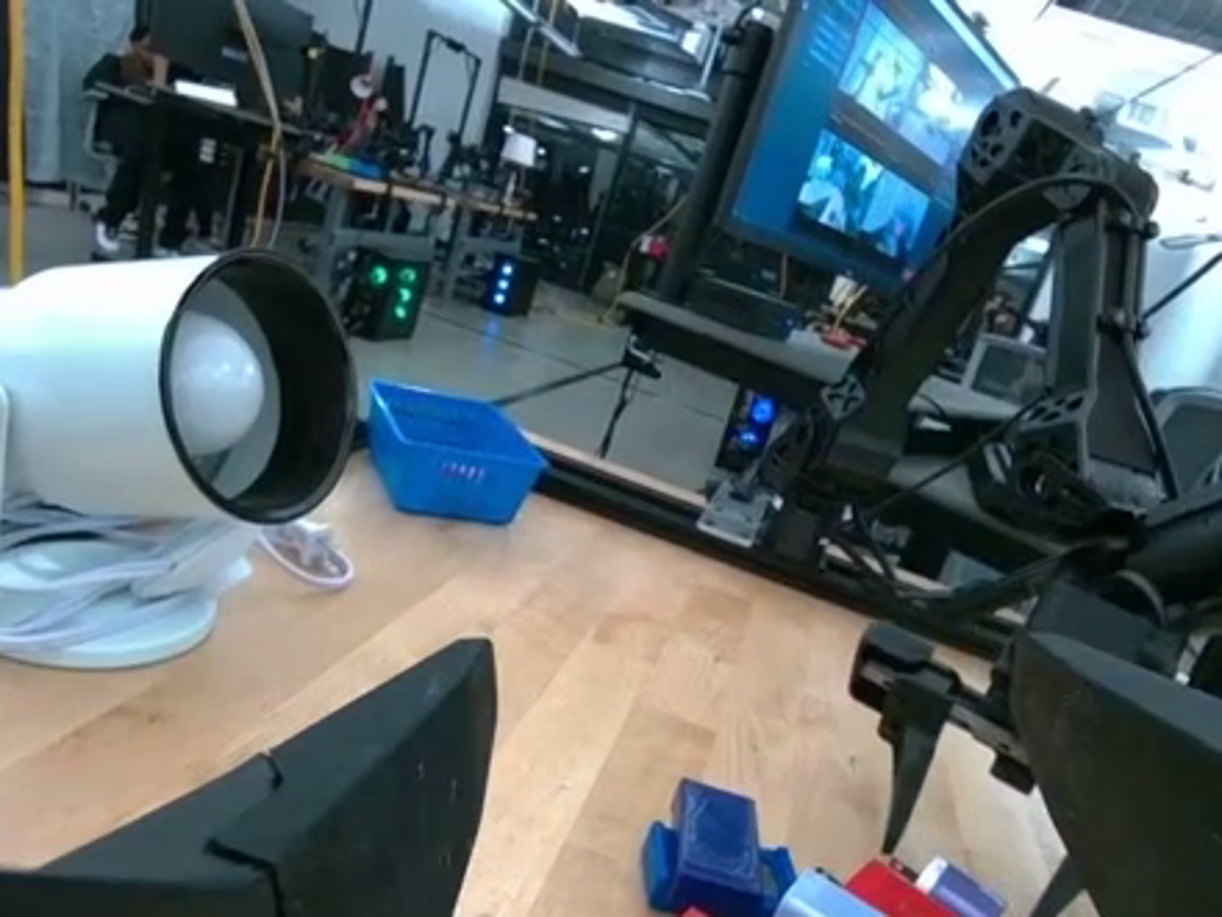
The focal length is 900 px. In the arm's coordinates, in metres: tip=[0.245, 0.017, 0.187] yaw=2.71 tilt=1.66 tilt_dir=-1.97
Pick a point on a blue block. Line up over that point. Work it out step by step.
Blue block: pixel (712, 873)
Going straight down, the gripper lands: below the picture
Error right in the picture ≈ 0.058 m
Error up in the picture ≈ 0.189 m
Picture right, in the arm's axes = (cos(yaw), sin(yaw)) = (cos(2.71), sin(2.71)) = (-0.908, 0.418)
Picture up, in the arm's axes = (-sin(yaw), cos(yaw)) = (-0.418, -0.908)
Move = error right * picture right + error up * picture up = 0.058 * (-0.908, 0.418) + 0.189 * (-0.418, -0.908) = (-0.132, -0.147) m
Goal = tip + move = (0.245, 0.017) + (-0.132, -0.147) = (0.113, -0.130) m
Length of the move = sqrt((-0.132)^2 + (-0.147)^2) = 0.198 m
Lined up before the move (within 0.02 m)? 0.198 >= 0.02, so no
